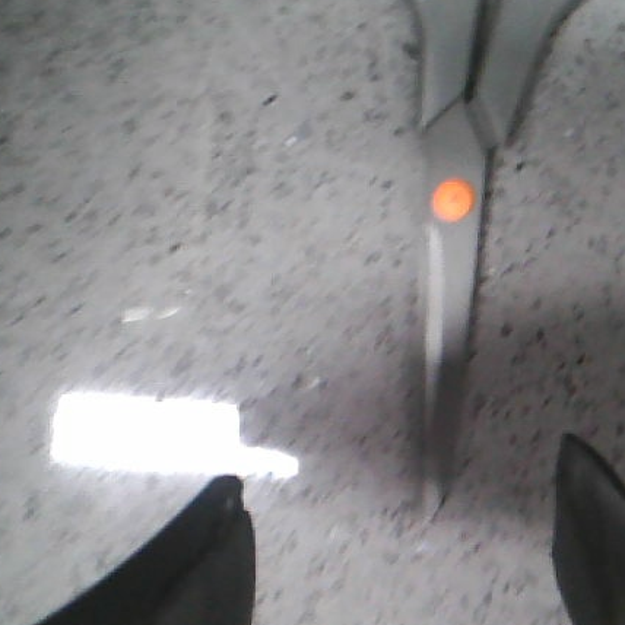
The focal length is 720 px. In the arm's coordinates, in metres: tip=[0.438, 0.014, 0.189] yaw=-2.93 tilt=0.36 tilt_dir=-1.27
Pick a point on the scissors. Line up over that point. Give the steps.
Scissors: pixel (478, 69)
Going straight down, the gripper lands at: (419, 448)
Error right in the picture: about 0.017 m
Error up in the picture: about 0.095 m
Picture right, in the arm's axes = (cos(yaw), sin(yaw)) = (cos(-2.93), sin(-2.93)) = (-0.978, -0.210)
Picture up, in the arm's axes = (-sin(yaw), cos(yaw)) = (0.210, -0.978)
Move = error right * picture right + error up * picture up = 0.017 * (-0.978, -0.210) + 0.095 * (0.210, -0.978) = (0.003, -0.096) m
Target = tip + move = (0.438, 0.014) + (0.003, -0.096) = (0.441, -0.082) m
Distance to move = sqrt(0.003^2 + (-0.096)^2) = 0.096 m
Lined up before the move (within 0.02 m)? 0.096 >= 0.02, so no
